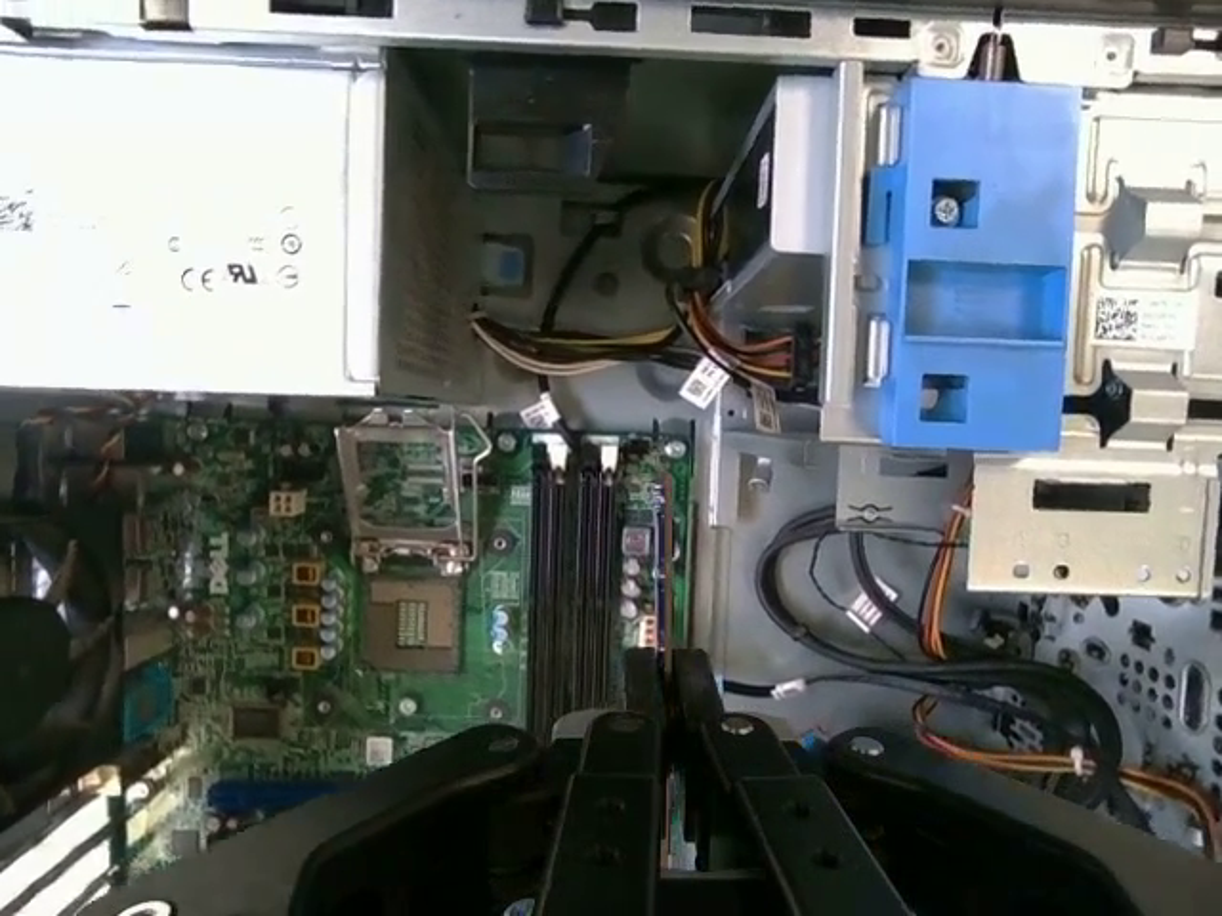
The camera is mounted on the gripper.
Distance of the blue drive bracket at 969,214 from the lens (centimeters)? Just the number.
17.1

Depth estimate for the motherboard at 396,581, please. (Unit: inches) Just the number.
12.8

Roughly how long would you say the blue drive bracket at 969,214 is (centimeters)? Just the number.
8.2

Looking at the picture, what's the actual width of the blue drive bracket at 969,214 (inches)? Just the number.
1.8

